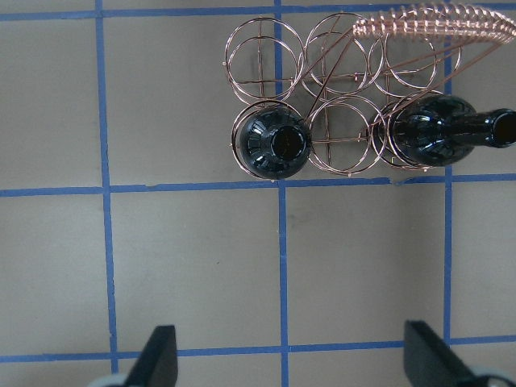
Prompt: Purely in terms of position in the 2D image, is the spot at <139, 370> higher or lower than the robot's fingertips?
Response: lower

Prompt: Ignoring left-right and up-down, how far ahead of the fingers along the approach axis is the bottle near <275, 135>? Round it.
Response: 11cm

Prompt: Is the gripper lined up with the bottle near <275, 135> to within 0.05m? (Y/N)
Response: N

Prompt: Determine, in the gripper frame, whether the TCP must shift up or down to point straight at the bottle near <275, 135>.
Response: up

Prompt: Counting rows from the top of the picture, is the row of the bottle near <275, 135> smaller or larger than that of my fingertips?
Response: smaller

